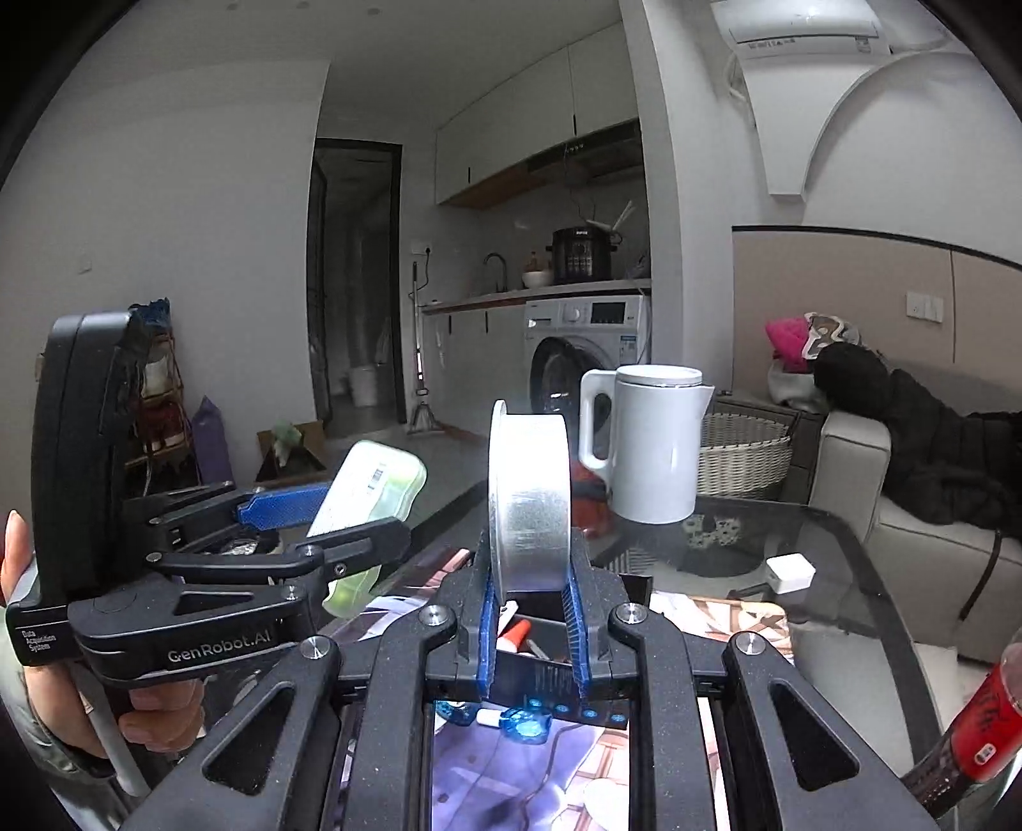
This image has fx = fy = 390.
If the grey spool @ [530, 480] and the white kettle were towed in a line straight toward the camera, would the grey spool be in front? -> yes
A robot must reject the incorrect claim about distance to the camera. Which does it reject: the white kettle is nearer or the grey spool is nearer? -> the white kettle is nearer
